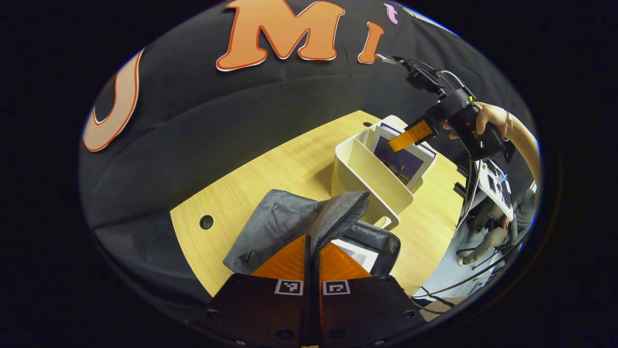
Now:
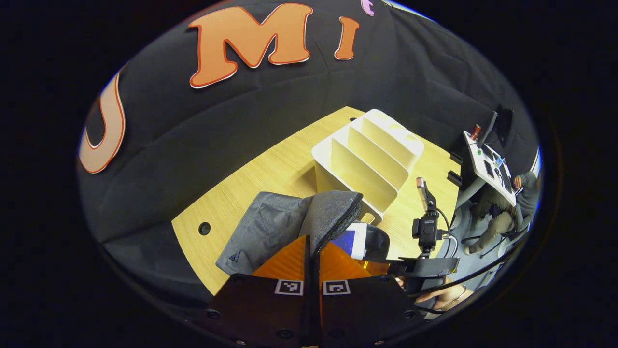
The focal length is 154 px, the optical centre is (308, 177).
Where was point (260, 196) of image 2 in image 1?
[273, 194]
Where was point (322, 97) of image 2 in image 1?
[340, 98]
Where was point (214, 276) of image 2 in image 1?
[212, 274]
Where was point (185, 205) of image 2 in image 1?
[187, 196]
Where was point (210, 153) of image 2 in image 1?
[222, 142]
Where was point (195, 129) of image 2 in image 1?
[211, 114]
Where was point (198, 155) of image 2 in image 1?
[209, 143]
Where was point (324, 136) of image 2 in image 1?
[340, 136]
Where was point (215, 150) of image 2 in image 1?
[228, 139]
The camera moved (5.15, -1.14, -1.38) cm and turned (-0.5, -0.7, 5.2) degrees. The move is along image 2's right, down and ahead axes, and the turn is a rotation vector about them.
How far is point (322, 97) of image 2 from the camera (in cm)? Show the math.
Same point in image 1: (340, 98)
Lens distortion: too large to triangulate
Depth by eye ≈ 64.6 cm
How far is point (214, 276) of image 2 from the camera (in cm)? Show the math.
Same point in image 1: (212, 274)
Lens distortion: too large to triangulate
Depth by eye ≈ 32.0 cm
